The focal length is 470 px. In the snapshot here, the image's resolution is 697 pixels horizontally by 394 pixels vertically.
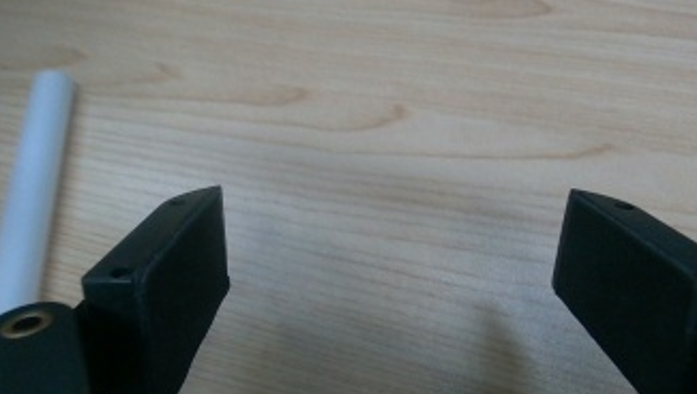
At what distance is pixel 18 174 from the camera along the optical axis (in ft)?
0.427

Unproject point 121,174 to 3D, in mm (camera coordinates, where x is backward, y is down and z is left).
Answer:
(-140, -7, 69)

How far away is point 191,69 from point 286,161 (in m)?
0.053

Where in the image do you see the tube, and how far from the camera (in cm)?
(31, 219), 12.5 cm

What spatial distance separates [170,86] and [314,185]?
0.210 ft

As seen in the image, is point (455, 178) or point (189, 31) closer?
point (455, 178)

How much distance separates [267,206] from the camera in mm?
134

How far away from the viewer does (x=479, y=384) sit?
0.359 feet

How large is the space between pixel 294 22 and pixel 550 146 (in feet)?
0.328

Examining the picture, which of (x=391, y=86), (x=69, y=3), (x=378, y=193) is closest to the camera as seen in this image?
(x=378, y=193)

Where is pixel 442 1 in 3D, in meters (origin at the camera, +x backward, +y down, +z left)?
(-0.178, -0.075, -0.036)

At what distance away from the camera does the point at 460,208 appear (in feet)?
0.436

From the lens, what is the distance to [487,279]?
4.81 inches

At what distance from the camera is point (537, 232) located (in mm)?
129

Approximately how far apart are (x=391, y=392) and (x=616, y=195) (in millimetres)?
85

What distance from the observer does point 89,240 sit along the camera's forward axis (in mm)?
129

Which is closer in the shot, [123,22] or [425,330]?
[425,330]

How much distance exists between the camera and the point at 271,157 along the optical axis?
0.466ft
